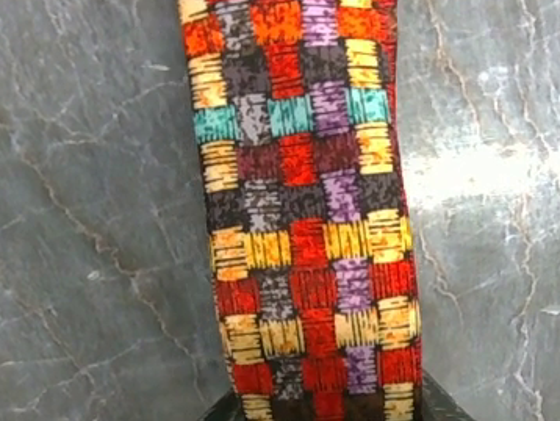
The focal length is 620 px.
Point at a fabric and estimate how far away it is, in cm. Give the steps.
Position in the image: (288, 8)
Edge pixels: (207, 207), (404, 196)
Size in the image = √((404 - 207)² + (207 - 196)²) = 197 px
Real size ≈ 3.4 cm
Depth = focal length · real size / size in the image = 620 · 3.4 / 197 = 10.7 cm
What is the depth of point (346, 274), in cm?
10.8
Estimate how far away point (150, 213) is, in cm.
13.2
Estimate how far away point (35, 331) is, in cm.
13.9
